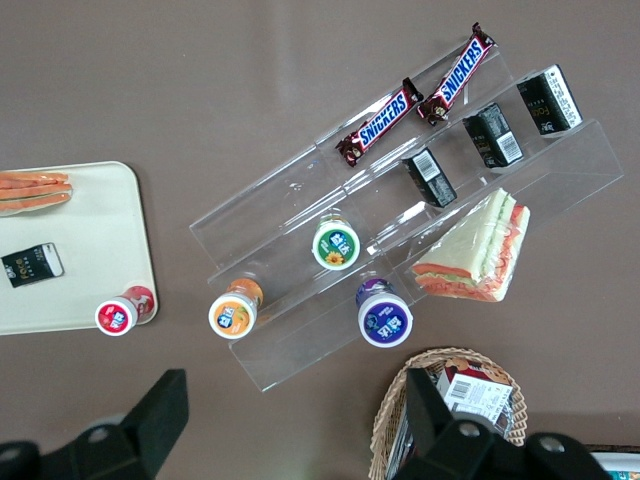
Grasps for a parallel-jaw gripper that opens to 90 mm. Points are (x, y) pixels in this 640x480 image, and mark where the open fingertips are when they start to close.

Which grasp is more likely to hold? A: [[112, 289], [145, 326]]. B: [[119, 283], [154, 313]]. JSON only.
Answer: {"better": "A", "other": "slips"}

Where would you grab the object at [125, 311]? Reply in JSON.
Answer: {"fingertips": [[110, 290], [140, 329]]}

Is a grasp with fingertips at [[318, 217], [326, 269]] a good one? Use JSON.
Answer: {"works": true}

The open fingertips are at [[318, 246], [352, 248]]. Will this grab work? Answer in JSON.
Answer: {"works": false, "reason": "too_narrow"}

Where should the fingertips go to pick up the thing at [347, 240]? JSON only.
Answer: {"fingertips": [[305, 244], [365, 240]]}

